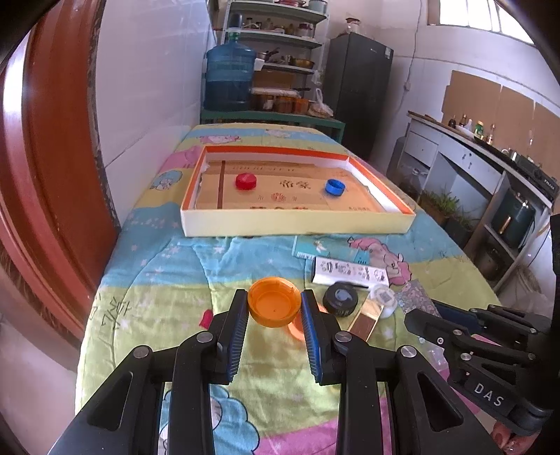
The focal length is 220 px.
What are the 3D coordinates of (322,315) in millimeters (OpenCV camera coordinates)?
(22, 36, 97)

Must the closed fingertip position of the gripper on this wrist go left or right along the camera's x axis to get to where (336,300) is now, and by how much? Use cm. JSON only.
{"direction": "right", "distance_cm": 5.1}

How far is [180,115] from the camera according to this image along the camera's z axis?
487 mm

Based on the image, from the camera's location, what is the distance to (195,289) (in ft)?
0.557

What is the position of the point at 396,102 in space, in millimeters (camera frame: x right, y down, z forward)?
(1333, -1517, 1758)

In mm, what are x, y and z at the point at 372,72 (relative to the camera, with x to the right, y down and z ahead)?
(991, -1712, 1542)

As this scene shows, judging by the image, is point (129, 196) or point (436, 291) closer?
point (436, 291)

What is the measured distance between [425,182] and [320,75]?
1480 millimetres

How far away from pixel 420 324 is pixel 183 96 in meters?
0.712

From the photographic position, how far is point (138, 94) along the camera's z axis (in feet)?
0.692

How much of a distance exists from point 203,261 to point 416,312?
0.614ft

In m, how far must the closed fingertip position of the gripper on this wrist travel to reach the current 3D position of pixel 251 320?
0.041

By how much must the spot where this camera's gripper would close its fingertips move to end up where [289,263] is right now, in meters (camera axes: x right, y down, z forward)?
(0.013, -0.012, 0.077)

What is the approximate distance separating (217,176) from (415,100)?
92.72 inches

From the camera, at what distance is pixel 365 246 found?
0.768 feet

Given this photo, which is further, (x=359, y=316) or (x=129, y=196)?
(x=129, y=196)

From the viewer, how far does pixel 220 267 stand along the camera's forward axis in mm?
192

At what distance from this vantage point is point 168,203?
25.7 cm

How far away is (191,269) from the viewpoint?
18.5cm

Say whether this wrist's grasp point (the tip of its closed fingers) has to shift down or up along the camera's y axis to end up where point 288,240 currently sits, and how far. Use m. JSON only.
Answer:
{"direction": "up", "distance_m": 0.034}

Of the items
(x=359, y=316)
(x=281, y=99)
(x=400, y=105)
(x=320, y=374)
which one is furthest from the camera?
(x=400, y=105)

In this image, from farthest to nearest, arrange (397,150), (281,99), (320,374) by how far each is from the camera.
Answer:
1. (397,150)
2. (281,99)
3. (320,374)

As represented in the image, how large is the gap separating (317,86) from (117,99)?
2240 millimetres

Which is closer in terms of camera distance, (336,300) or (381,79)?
(336,300)

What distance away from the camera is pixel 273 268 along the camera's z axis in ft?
0.649

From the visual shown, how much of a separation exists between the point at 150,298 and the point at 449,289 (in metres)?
0.326

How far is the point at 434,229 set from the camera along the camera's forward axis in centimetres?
30.8
